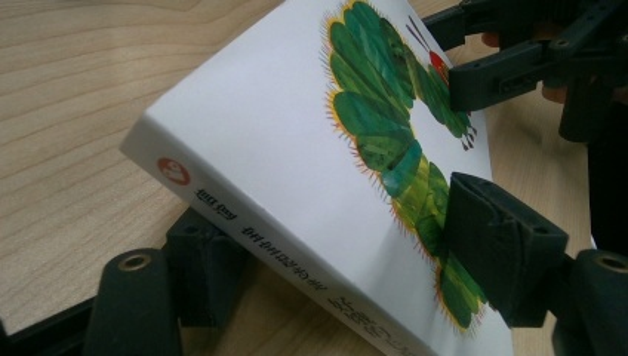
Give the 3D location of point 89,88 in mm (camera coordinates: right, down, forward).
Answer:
(-79, -32, 112)

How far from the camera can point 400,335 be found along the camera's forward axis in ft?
0.25

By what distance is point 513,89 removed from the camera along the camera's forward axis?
154 mm

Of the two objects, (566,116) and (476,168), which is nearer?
(476,168)

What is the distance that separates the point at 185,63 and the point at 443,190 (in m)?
0.12

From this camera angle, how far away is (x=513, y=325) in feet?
0.23

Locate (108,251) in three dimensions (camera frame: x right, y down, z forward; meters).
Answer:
(-0.057, 0.020, 0.089)

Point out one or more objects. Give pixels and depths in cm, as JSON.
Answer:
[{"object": "cover", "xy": [296, 149], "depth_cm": 7.1}]

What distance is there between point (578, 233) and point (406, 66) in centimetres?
16.4

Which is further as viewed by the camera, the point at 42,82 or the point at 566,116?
the point at 566,116

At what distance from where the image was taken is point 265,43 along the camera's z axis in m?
0.08

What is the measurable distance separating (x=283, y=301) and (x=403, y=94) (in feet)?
0.28

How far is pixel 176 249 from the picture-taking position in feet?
0.21

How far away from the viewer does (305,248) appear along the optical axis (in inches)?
2.52

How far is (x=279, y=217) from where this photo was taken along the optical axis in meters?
0.06

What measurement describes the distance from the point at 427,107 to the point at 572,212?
0.15m

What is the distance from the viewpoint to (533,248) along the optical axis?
0.208ft
